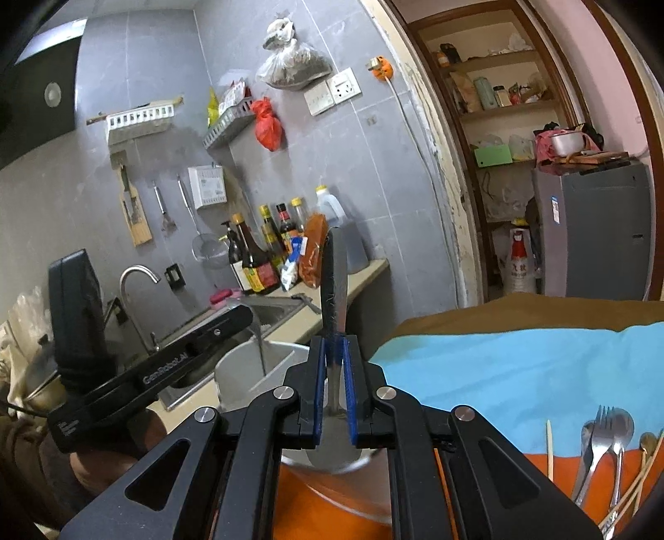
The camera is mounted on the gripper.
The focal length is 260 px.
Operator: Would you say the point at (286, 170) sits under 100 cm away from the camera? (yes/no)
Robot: yes
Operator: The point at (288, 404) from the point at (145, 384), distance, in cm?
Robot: approx 7.8 cm
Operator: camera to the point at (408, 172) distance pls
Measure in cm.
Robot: About 57.0 cm.
